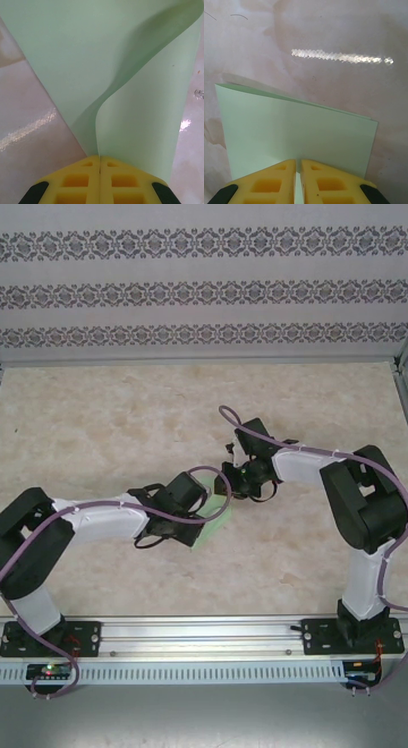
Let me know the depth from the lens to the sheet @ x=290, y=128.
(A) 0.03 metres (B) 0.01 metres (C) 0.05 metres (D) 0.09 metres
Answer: D
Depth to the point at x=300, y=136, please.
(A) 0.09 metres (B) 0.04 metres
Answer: A
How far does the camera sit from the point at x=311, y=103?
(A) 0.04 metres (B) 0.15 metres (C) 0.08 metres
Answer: C
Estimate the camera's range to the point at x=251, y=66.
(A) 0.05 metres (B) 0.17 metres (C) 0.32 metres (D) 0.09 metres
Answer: D
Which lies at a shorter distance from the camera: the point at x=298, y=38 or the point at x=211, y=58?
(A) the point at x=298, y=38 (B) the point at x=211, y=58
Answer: A
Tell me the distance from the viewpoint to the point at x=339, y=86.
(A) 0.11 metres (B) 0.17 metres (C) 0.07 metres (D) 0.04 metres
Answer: C
